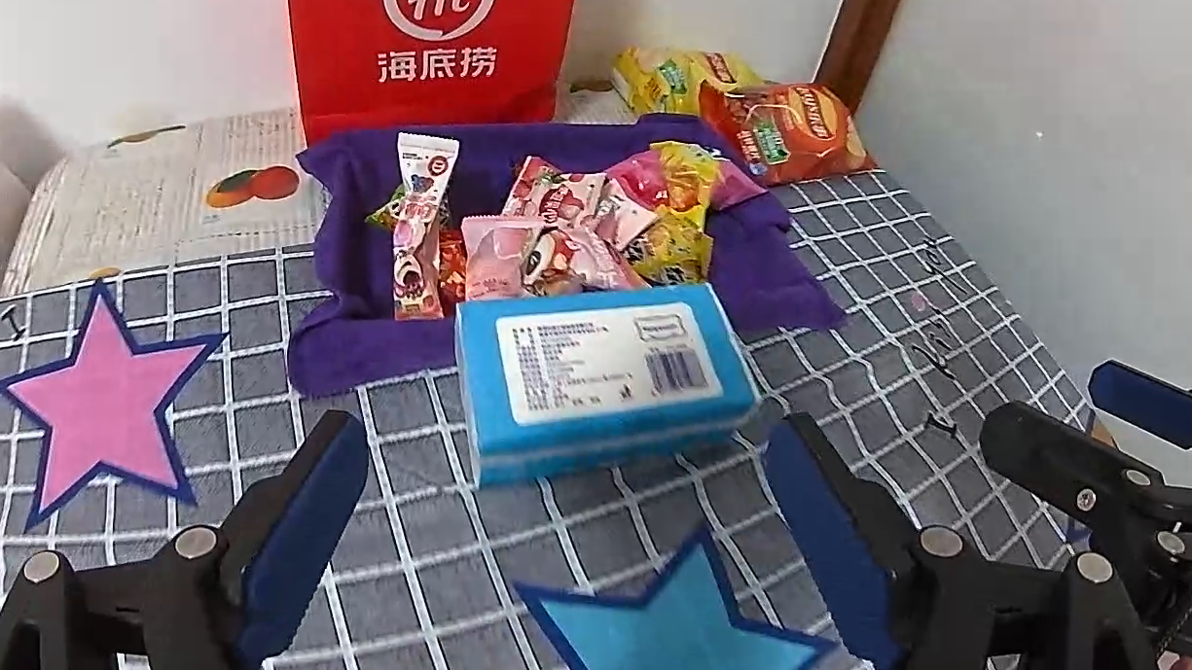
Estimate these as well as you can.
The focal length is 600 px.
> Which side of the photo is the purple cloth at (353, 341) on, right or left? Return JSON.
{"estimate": "left"}
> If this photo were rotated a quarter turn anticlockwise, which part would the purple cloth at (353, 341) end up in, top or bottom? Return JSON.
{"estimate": "bottom"}
